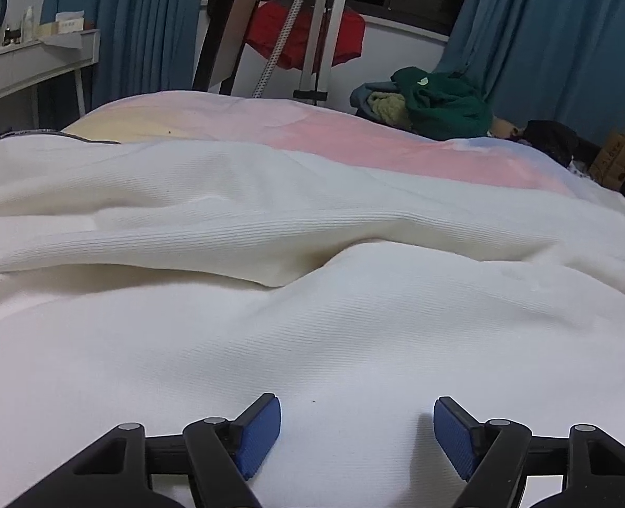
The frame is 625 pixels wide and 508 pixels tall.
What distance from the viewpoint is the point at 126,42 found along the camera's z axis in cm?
147.3

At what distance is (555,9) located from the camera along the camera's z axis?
128.2cm

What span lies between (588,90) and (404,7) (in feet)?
3.201

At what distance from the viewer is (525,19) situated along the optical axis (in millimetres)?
1327

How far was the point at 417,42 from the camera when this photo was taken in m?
1.527

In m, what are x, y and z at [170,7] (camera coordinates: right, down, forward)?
(-0.646, -1.102, 1.392)

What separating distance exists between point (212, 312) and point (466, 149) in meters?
0.508

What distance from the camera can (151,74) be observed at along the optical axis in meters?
1.553

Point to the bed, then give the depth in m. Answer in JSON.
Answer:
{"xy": [355, 134], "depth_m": 0.515}

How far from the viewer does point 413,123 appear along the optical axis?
1.259 meters

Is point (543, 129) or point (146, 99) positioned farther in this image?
point (543, 129)

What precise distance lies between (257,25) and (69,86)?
103.8 cm

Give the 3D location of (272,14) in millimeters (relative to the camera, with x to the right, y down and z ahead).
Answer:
(-154, -808, 1132)

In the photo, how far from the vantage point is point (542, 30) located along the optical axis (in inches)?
53.30

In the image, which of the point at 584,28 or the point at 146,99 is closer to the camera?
the point at 146,99

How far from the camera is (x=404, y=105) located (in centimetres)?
132.2

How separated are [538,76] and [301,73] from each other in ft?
3.638

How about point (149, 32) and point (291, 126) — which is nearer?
point (291, 126)
